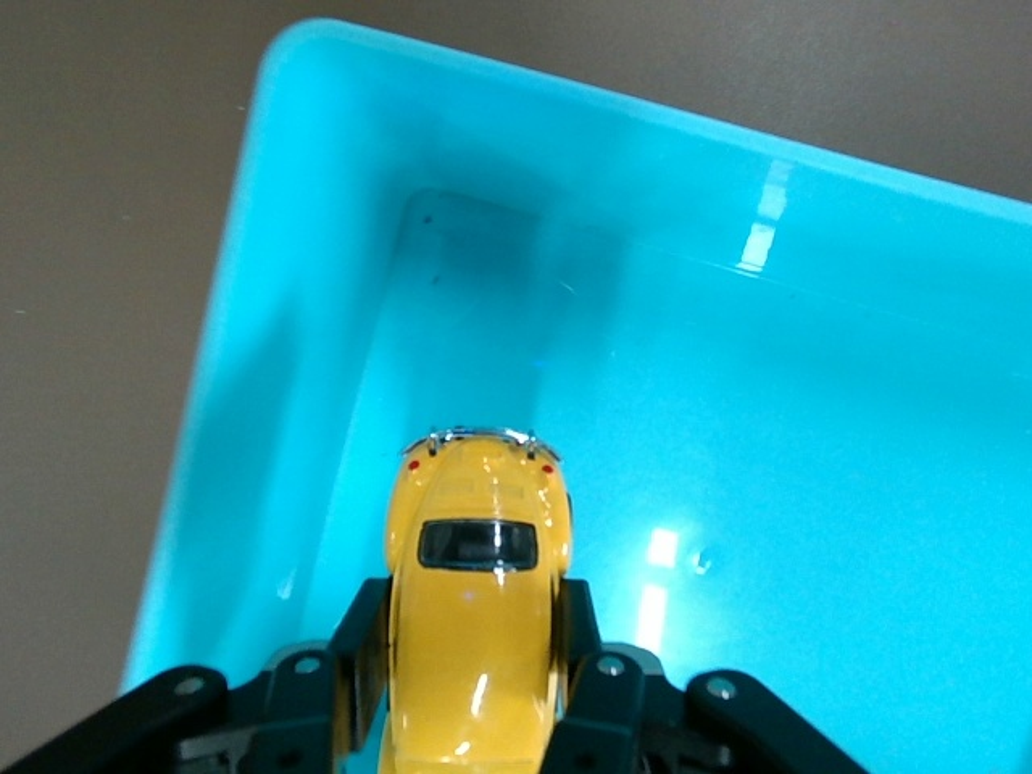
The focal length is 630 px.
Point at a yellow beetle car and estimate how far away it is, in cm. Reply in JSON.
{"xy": [478, 520], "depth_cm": 14.3}
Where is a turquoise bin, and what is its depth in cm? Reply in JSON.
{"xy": [765, 337], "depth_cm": 23.2}
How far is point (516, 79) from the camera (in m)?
0.14
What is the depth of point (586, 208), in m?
0.22
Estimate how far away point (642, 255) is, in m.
0.23
